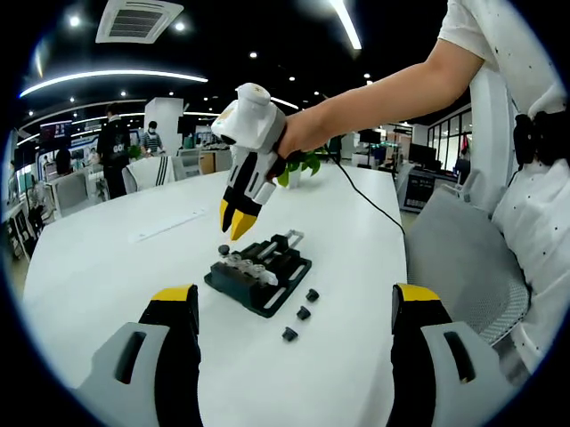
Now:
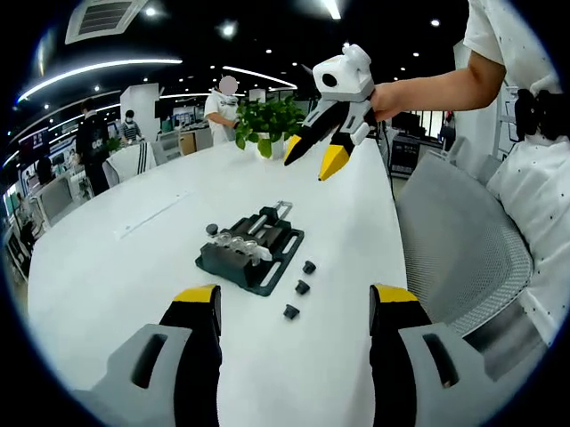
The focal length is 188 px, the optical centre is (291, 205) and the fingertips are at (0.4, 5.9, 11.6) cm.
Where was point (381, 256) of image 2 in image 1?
[384, 287]
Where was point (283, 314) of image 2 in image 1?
[282, 336]
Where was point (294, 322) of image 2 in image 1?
[292, 344]
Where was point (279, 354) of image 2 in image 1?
[274, 372]
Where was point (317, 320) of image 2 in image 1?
[316, 344]
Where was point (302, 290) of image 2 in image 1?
[303, 316]
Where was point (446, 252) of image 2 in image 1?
[449, 285]
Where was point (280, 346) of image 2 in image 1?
[275, 364]
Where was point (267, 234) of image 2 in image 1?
[276, 260]
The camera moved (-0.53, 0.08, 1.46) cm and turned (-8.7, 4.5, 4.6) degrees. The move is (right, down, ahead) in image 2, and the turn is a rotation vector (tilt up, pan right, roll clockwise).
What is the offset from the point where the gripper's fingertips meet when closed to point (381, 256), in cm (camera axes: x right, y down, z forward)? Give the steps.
Same point in image 1: (384, 287)
Lens distortion: too large to triangulate
Depth ≈ 28.7 cm
Right of the camera ≈ 15.4 cm
Down from the camera ≈ 8.7 cm
From the fingertips = (right, down, depth) − fingertips = (15.4, 8.7, 28.7) − (0.4, 5.9, 11.6) = (15.0, 2.8, 17.1) cm
Between the fingers? no
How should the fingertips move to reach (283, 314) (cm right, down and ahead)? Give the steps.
Same point in image 1: (282, 336)
Lens distortion: too large to triangulate
Depth ≈ 19.8 cm
Right of the camera ≈ -0.9 cm
Down from the camera ≈ 13.0 cm
From the fingertips = (right, down, depth) − fingertips = (-0.9, 13.0, 19.8) − (0.4, 5.9, 11.6) = (-1.3, 7.1, 8.2) cm
Between the fingers? no
